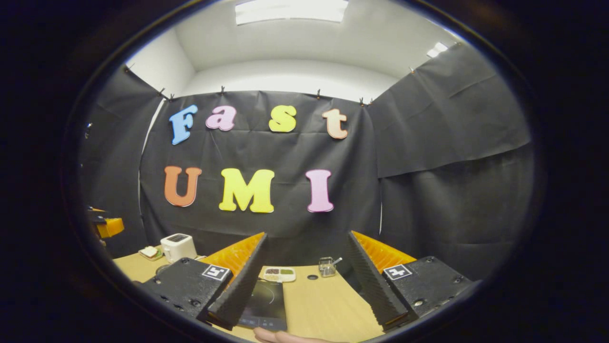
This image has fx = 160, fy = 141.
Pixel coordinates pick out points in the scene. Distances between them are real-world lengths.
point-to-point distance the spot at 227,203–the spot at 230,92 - 41.6 inches
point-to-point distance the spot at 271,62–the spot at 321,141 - 68.7 inches
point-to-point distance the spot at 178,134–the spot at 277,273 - 50.3 inches
